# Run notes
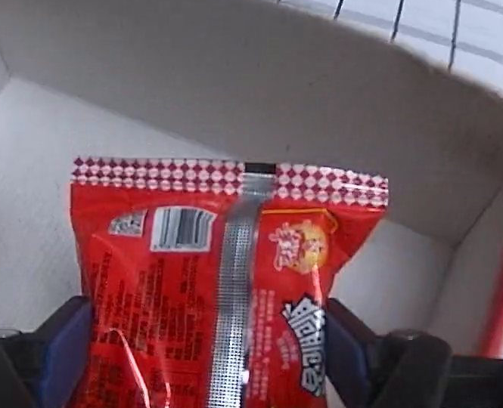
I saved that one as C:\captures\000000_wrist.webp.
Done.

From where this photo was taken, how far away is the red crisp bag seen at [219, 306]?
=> 5.6 in.
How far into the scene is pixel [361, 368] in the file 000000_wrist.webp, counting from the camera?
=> About 4.3 in from the camera.
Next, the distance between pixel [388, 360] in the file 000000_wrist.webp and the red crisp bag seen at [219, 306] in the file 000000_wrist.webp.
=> It comes to 2.1 in.
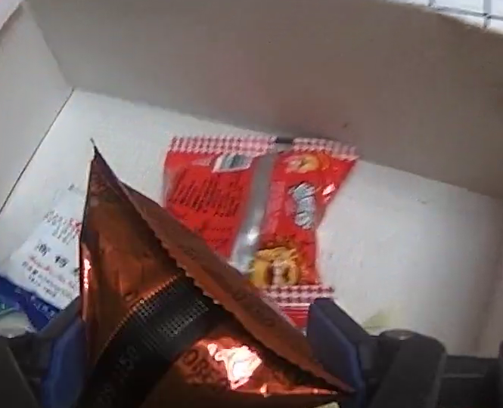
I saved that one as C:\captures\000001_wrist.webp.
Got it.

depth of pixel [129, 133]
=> Approximately 12.7 in.
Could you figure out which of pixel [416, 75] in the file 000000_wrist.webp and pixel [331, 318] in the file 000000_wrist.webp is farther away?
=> Looks like pixel [416, 75] in the file 000000_wrist.webp.
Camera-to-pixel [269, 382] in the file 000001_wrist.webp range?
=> Pixel [269, 382] in the file 000001_wrist.webp sits about 4.2 in away.
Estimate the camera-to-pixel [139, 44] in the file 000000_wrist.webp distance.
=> Pixel [139, 44] in the file 000000_wrist.webp sits about 9.7 in away.
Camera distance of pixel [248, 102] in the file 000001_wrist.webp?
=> It's 11.4 in away.
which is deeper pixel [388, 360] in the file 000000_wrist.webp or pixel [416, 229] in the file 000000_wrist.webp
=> It's pixel [416, 229] in the file 000000_wrist.webp.
